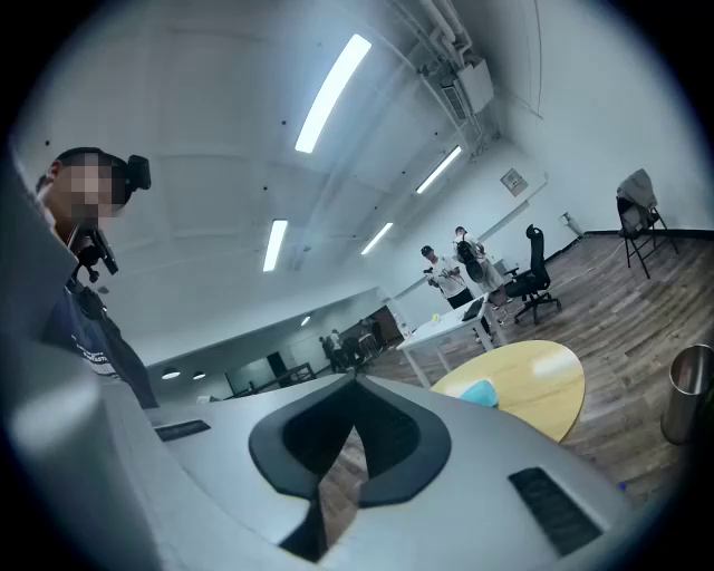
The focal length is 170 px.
Quick one: depth of the bottle seen at (482,392)?
0.41 m.
How far apart, point to point, are point (223,190) and the bottle seen at (482,392)?
3.62 m.
Where along the depth axis is point (228,311), counting from the camera?
3.44 m.
Which is the far one, point (223,190) or point (315,270)?
Point (315,270).
I want to know how far point (287,193) is from the camera.
2.84 m.
Is point (393,147) farther from the camera than point (273,321), or is it the other way around?
Point (273,321).
